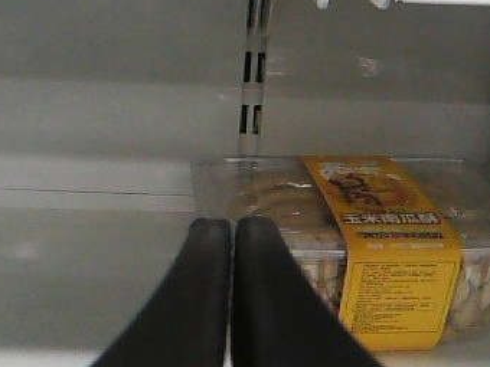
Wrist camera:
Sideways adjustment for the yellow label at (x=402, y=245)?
Right: 4.2 in.
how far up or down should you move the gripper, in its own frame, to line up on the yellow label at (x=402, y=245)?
Down: 6.9 in.
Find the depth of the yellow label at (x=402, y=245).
About 17.3 in.
